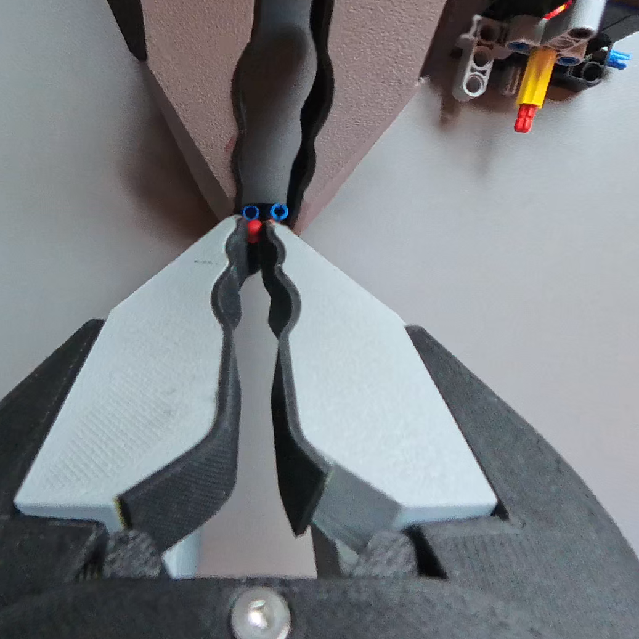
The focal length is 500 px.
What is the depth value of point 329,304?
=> About 10.3 centimetres.
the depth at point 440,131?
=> 17.2 centimetres or so.
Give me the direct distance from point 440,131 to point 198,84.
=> About 9.3 centimetres.
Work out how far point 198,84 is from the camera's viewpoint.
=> Approximately 11.0 centimetres.
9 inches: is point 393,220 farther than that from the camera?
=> no
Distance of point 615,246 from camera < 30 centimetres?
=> yes
